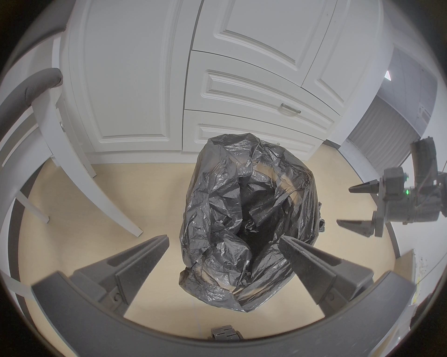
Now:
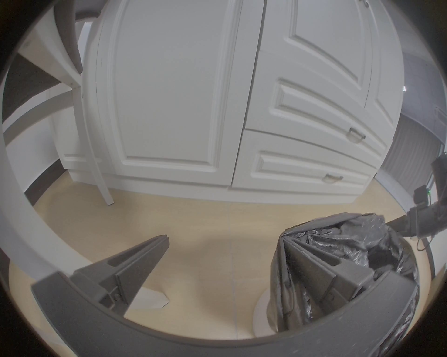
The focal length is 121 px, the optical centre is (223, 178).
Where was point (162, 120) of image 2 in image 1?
[125, 108]
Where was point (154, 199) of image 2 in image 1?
[127, 166]
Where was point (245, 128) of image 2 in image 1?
[185, 109]
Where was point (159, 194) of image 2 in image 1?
[130, 162]
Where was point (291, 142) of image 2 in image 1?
[223, 116]
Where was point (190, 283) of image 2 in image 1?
[155, 218]
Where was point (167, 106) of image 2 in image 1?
[128, 98]
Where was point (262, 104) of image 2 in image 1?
[195, 91]
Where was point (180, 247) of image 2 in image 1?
[148, 197]
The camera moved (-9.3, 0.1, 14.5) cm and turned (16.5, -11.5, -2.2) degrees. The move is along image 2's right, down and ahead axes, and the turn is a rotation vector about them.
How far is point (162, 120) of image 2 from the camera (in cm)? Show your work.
In image 1: (125, 108)
Lens distortion: too large to triangulate
Estimated depth ≈ 25.4 cm
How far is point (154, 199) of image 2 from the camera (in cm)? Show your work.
In image 1: (127, 166)
Lens distortion: too large to triangulate
Estimated depth ≈ 39.3 cm
